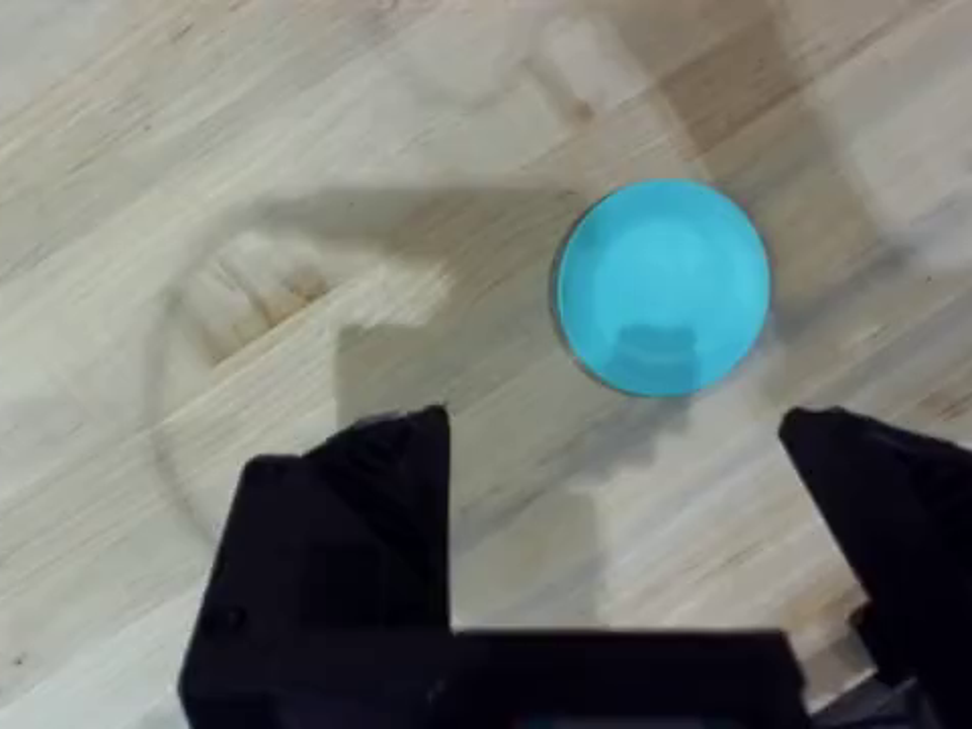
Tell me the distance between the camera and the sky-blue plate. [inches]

15.6 in.

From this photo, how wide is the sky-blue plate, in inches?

4.5 in.

